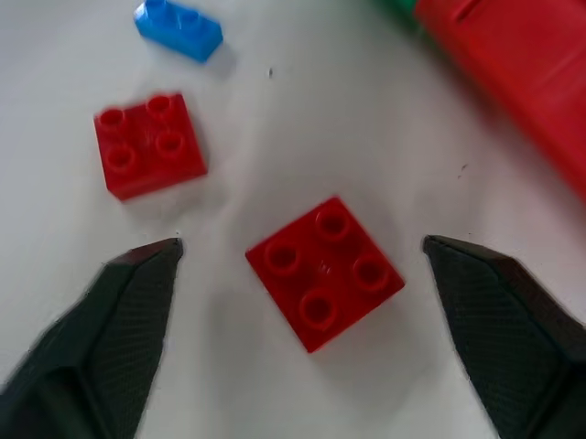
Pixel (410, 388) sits 10.8 centimetres from the camera.
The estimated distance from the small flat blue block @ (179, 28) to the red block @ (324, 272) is 12.4 centimetres.
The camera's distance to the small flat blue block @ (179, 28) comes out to 15.6 centimetres.
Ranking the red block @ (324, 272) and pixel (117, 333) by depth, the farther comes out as the red block @ (324, 272).
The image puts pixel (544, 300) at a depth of 6.5 centimetres.
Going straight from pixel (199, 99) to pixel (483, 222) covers 12.5 centimetres.
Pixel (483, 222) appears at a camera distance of 13.1 centimetres.
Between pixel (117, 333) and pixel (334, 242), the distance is 6.3 centimetres.
